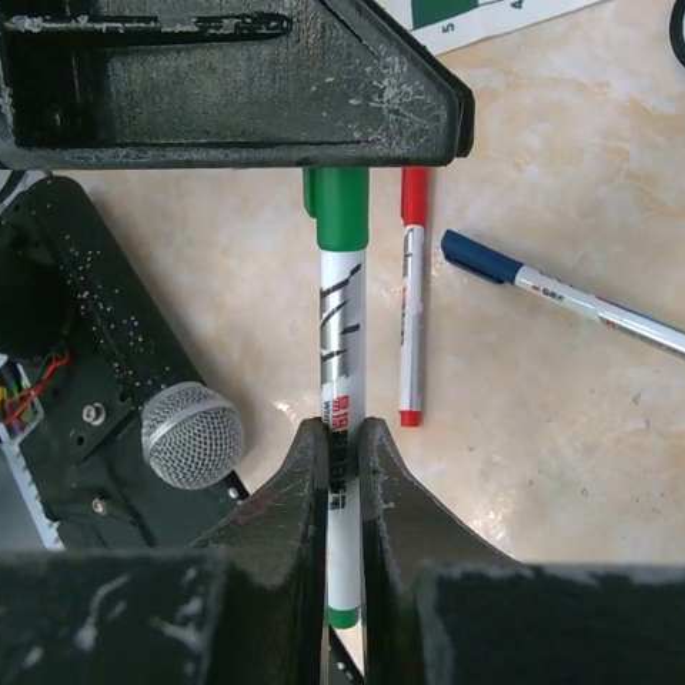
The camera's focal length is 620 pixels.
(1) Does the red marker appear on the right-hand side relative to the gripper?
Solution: yes
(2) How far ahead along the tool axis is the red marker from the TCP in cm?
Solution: 17.9
